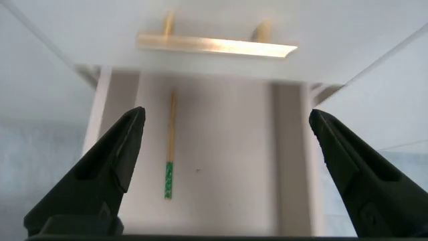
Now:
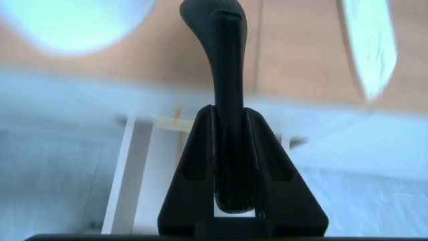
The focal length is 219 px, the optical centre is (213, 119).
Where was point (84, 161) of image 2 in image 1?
[58, 159]
